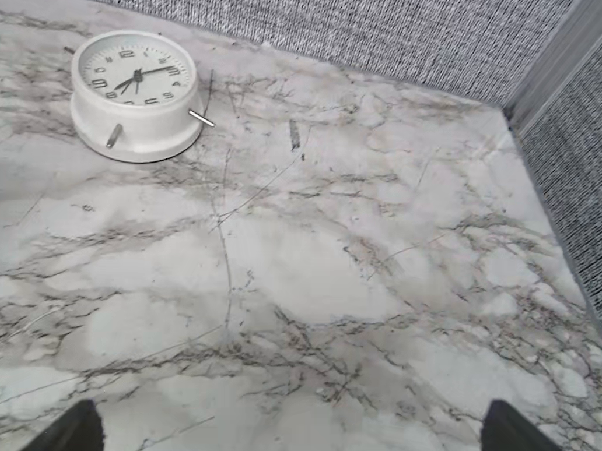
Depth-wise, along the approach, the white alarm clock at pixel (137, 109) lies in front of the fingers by 25 cm.
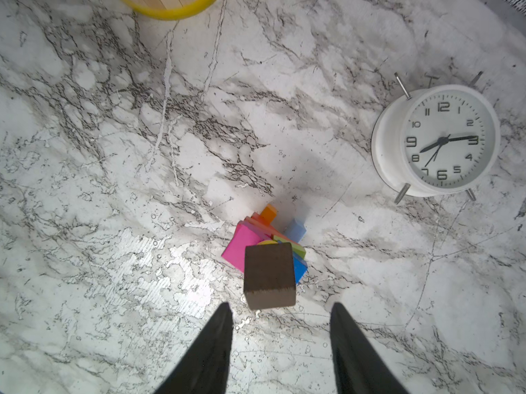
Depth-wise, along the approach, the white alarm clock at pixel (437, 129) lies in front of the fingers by 17 cm.
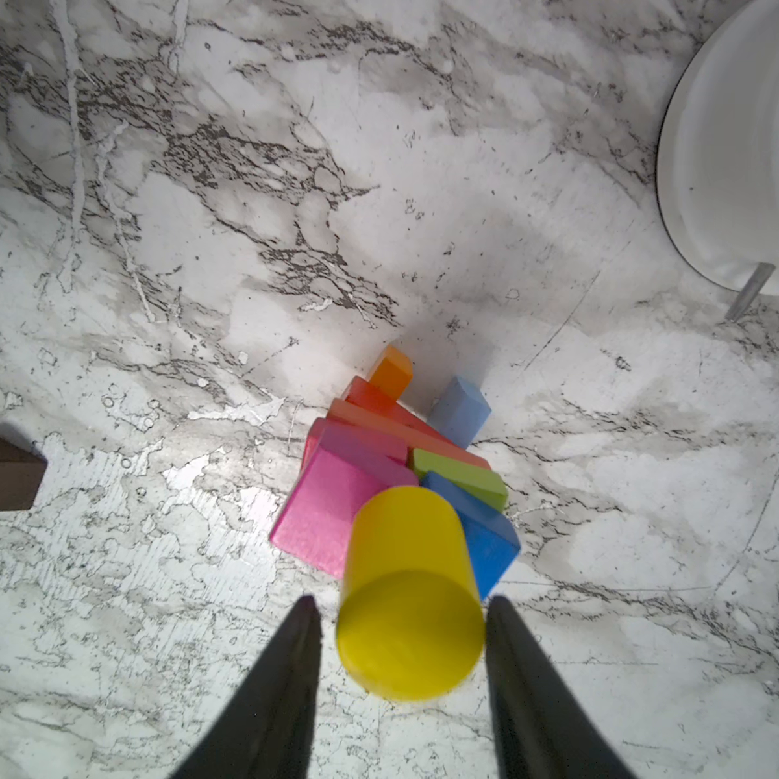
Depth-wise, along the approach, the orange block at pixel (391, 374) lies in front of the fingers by 10 cm.
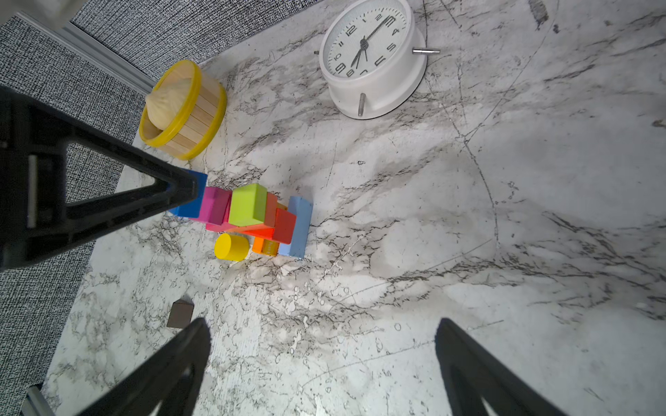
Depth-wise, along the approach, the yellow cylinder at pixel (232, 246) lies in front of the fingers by 17 cm.
